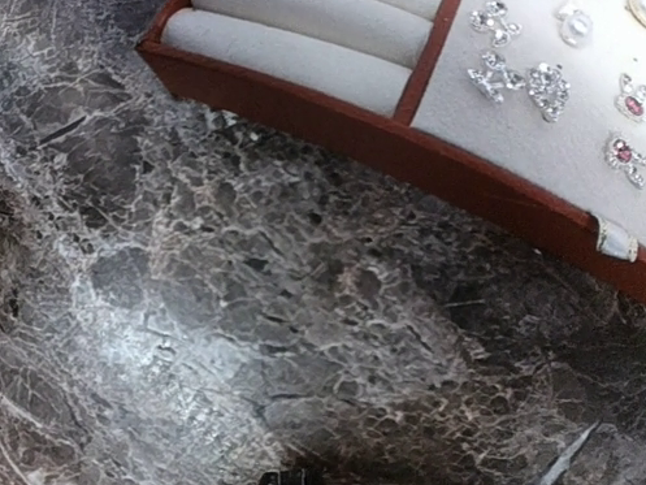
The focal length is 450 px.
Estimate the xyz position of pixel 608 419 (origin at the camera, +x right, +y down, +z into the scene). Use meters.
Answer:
(0.074, 0.044, 0.092)

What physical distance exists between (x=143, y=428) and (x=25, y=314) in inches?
1.86

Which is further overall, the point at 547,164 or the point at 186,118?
the point at 186,118

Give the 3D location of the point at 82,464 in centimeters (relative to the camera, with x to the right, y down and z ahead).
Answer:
(-6.4, 5.9, 9.7)

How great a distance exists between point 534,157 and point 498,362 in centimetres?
4.7

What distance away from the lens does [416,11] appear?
8.8 cm

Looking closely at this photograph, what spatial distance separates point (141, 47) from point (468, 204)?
8.2cm

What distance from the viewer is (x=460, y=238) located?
0.331ft

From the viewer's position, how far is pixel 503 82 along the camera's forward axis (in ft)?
0.266

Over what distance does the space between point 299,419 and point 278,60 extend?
0.260ft

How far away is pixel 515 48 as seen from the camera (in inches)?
3.25

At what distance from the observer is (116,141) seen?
110mm

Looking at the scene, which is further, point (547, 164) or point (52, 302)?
point (52, 302)

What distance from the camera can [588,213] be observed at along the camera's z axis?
7.6 cm

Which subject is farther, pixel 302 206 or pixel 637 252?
pixel 302 206

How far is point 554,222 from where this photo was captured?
0.270 ft

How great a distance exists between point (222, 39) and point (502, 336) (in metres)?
0.092

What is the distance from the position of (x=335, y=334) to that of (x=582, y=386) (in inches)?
2.51

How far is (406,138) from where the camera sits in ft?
0.266

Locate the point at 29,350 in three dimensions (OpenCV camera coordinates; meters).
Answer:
(-0.081, 0.029, 0.102)

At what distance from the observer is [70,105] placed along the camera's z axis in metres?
0.113
